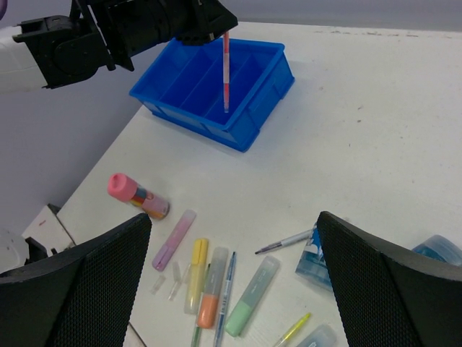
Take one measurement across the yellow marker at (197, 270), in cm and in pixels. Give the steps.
Real size ≈ 11.5 cm
Edge pixels: (191, 314), (202, 239)
Size in the image = √((202 − 191)² + (314 − 239)²) = 76 px
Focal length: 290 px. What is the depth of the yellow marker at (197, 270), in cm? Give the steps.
Distance = focal length × real size / size in the image = 290 × 11.5 / 76 = 43.9 cm
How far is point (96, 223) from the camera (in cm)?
64.4
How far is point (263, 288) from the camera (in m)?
0.398
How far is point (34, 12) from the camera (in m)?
0.589
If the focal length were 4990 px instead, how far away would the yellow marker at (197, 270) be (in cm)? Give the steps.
Distance = focal length × real size / size in the image = 4990 × 11.5 / 76 = 755.1 cm
